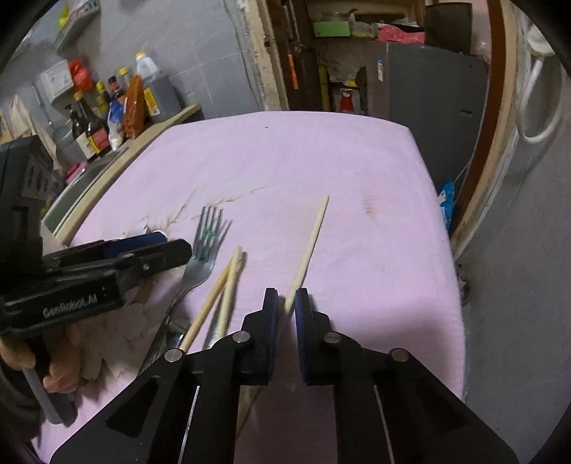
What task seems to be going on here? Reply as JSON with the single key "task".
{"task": "picking up or sorting thin sticks and utensils on a table"}
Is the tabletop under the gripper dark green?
No, the tabletop is a pale pinkish white.
Roughly how far is the fork near [203, 257] from the single chopstick near [313, 232] in the actual scene in centimetres? Roughly is fine.
About 9 centimeters
Give the depth of the fork near [203, 257] relative to the camera. Give it in centimetres. Roughly is fine.
About 16 centimeters
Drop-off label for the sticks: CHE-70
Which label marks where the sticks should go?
The sticks should go to the place labelled CHE-70.
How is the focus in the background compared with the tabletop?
Somewhat softer in the background
